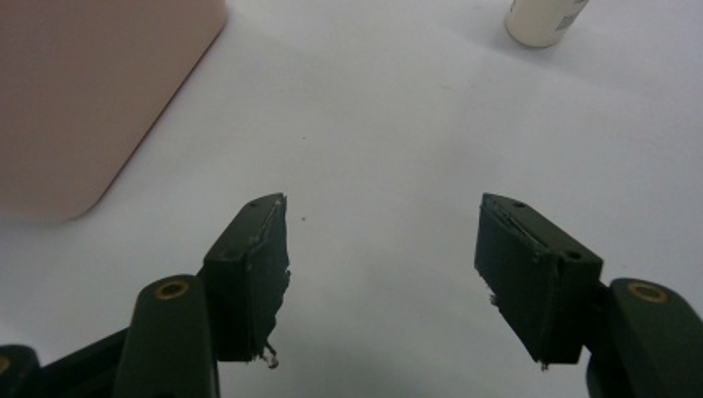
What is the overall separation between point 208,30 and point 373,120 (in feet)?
0.322

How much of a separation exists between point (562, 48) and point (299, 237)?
6.51 inches

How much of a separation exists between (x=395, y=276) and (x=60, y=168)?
14.3 centimetres

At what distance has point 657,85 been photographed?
17.7 cm

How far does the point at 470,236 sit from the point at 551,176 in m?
0.048

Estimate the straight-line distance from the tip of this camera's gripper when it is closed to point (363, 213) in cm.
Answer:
5.2

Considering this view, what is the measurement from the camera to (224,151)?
0.176 m

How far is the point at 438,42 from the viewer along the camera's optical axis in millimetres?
190

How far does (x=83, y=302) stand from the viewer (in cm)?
15.7

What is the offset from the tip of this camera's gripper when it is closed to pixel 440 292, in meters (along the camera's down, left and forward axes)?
(0.033, -0.029, 0.040)

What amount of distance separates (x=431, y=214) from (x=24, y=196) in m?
0.164

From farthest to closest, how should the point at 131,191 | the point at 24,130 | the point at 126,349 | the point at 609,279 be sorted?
1. the point at 131,191
2. the point at 609,279
3. the point at 24,130
4. the point at 126,349

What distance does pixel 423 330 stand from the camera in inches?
5.85

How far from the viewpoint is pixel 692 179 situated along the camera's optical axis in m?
0.163

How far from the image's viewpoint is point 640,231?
0.157m

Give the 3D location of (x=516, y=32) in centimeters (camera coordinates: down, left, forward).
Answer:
(-8.5, -8.5, 18.3)

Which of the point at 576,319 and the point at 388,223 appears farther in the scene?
the point at 388,223

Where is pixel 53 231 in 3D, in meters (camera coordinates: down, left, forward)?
(0.015, 0.139, 0.167)

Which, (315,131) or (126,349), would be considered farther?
(315,131)

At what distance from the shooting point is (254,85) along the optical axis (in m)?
0.186

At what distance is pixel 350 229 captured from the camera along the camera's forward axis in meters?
0.162

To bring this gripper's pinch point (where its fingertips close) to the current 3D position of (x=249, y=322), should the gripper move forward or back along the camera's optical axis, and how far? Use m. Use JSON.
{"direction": "back", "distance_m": 0.043}

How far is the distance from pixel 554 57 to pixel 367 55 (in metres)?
0.096

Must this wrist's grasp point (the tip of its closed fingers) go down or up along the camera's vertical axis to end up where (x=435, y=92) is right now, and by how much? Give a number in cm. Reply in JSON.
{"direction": "up", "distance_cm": 6.0}

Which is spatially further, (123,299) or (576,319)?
(123,299)

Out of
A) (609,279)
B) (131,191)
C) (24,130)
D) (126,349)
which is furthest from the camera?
(131,191)

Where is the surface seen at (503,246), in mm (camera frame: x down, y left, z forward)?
(11, -35, 83)
